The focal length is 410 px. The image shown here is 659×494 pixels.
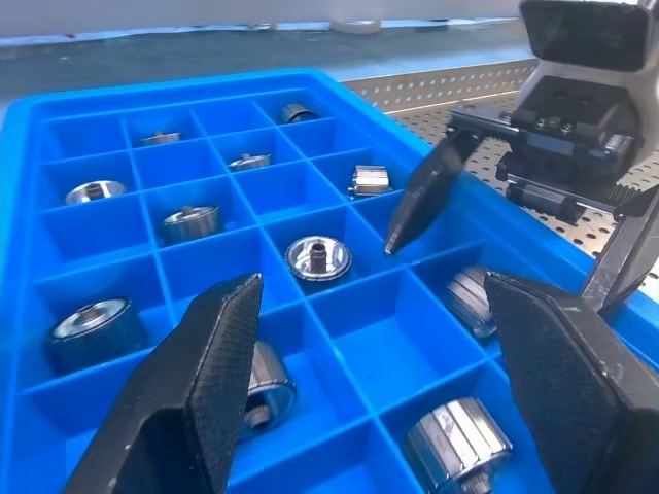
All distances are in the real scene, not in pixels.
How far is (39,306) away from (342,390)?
13.1 cm

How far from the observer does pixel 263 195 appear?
0.263 m

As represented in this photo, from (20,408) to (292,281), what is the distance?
10.7 centimetres

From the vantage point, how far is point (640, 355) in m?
0.152

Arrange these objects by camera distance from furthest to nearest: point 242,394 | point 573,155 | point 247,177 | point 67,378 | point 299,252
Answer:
point 247,177 → point 299,252 → point 573,155 → point 67,378 → point 242,394

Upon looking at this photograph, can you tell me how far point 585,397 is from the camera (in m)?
0.066

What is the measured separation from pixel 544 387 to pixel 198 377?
64mm

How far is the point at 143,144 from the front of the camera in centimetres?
29.3

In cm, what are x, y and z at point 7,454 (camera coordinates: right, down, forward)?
(-8.8, 5.6, 10.8)

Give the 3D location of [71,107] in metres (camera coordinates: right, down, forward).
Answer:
(-0.180, -0.100, 0.275)

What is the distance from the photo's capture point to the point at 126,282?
190 mm

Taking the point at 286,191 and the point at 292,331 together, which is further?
the point at 286,191

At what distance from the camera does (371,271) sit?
224 millimetres

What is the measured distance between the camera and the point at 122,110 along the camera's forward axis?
289 millimetres

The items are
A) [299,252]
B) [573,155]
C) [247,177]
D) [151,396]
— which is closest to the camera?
[151,396]

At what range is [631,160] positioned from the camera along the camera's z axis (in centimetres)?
16.7

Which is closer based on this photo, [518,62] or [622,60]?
[622,60]

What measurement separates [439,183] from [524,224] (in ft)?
0.152

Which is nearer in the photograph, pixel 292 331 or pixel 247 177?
pixel 292 331

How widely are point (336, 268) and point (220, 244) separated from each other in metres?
0.061

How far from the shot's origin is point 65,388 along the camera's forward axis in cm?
13.9

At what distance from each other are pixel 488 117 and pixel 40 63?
1.816 ft

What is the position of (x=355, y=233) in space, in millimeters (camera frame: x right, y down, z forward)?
(14, -10, 230)
